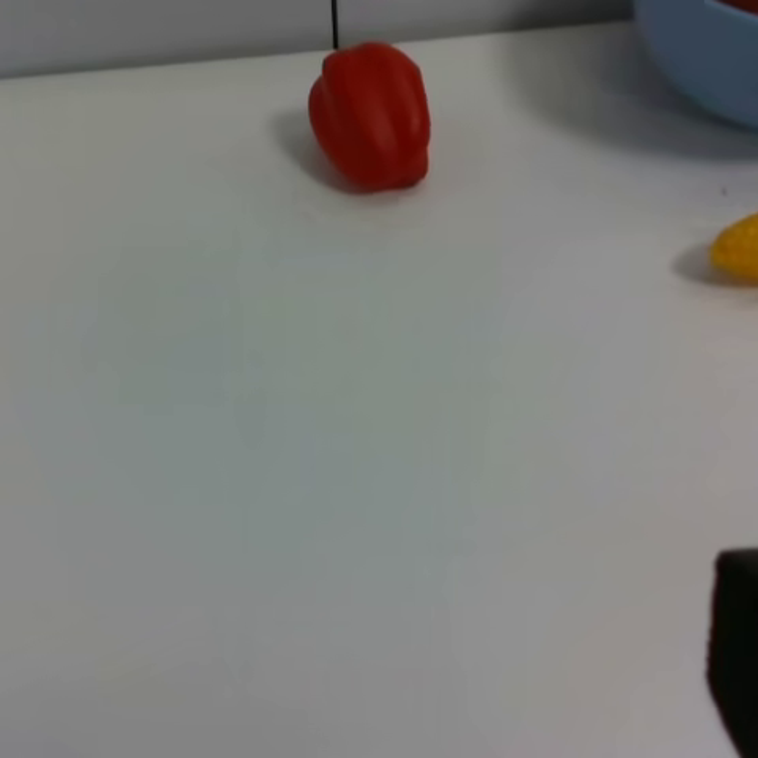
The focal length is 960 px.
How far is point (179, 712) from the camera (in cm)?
35.9
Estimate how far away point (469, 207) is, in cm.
55.1
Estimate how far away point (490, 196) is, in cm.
55.6
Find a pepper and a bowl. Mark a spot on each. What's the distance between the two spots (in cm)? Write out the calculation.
Pepper: pixel (368, 109), depth ≈ 53.5 cm
Bowl: pixel (733, 59), depth ≈ 50.4 cm
Gap across the image ≈ 18.8 cm
Depth gap = 53.5 - 50.4 = 3.1 cm
Distance = √(gap across the image² + depth gap²) = √(18.8² + 3.1²) = 19.1 cm
